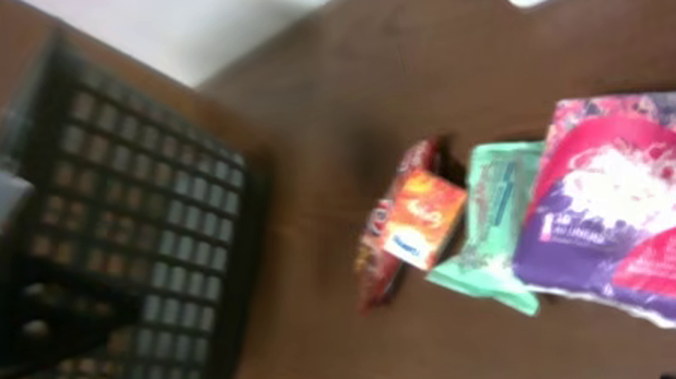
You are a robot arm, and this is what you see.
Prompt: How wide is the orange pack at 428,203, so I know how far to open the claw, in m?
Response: About 0.053 metres.

